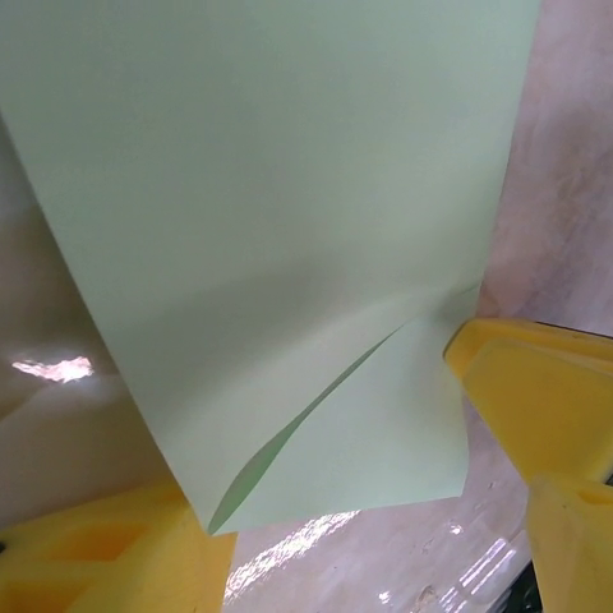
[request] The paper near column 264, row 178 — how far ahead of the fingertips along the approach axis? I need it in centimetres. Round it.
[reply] 1
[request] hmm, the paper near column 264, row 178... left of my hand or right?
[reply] left
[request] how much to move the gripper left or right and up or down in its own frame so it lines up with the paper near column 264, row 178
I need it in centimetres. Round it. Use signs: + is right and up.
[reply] [-2, 6]
